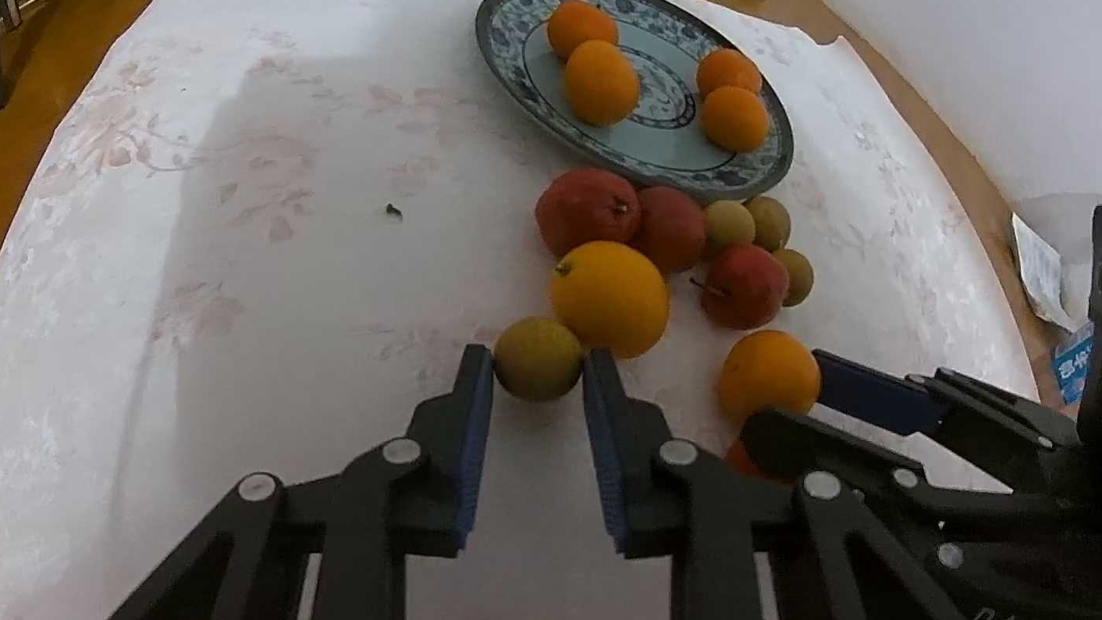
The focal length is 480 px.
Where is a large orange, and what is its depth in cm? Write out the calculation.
Pixel: (609, 298)
Edge pixels: (549, 286), (669, 311)
Apparent size = sqrt((669 - 549)**2 + (311 - 286)**2) = 123 px
Physical size ~ 3.5 cm
Depth = focal length * physical size / apparent size = 480 * 3.5 / 123 = 13.7 cm
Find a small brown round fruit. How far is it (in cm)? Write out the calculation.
Pixel: (538, 358)
Edge pixels: (506, 329), (568, 391)
Apparent size = sqrt((568 - 506)**2 + (391 - 329)**2) = 88 px
Physical size ~ 2.4 cm
Depth = focal length * physical size / apparent size = 480 * 2.4 / 88 = 13.1 cm
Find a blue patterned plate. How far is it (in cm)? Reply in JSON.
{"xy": [495, 33], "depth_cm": 21.6}
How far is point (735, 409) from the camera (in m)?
0.140
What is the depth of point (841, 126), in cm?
30.0
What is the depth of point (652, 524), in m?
0.066
